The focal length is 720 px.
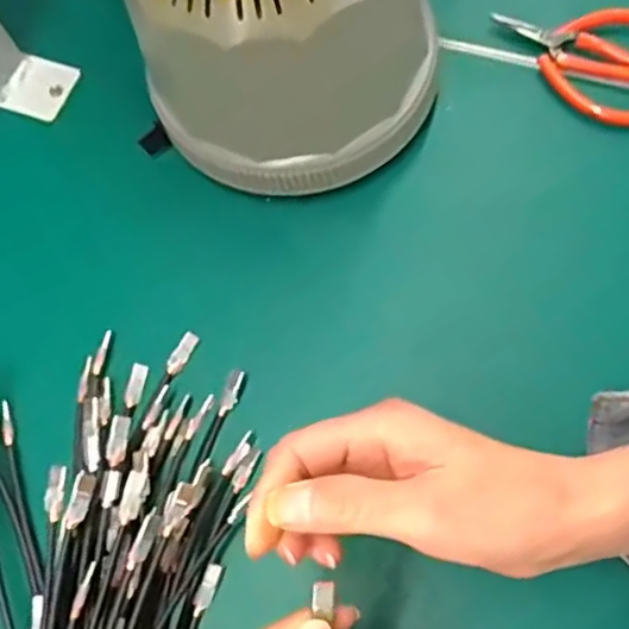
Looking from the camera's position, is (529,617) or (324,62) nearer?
(529,617)

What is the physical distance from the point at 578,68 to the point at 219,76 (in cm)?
33.1

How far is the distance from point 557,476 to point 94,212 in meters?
0.313

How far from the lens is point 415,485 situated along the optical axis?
0.785 ft

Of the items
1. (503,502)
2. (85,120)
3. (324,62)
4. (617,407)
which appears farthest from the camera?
(324,62)

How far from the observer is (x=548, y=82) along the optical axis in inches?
16.75

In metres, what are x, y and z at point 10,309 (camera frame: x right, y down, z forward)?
(-0.167, -0.001, 0.422)

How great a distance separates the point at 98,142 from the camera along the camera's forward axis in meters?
0.460

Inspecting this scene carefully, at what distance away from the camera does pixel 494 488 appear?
24.0 cm

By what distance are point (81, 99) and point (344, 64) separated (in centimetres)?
27.1

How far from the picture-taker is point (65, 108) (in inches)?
18.41

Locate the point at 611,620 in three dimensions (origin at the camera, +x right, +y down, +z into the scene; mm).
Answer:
(139, 142, 314)

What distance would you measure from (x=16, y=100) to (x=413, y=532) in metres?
0.375

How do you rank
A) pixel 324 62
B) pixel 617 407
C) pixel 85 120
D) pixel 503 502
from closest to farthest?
pixel 503 502, pixel 617 407, pixel 85 120, pixel 324 62

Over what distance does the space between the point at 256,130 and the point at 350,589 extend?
1.498ft

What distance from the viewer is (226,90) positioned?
660mm

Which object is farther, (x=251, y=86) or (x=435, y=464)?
(x=251, y=86)

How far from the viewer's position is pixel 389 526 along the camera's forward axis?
23.7 centimetres

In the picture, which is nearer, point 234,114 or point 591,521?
point 591,521

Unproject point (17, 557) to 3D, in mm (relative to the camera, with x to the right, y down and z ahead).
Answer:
(-144, 120, 362)

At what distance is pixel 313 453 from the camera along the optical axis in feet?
0.864

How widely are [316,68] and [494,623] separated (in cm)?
50.0

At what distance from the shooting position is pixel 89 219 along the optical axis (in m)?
0.445
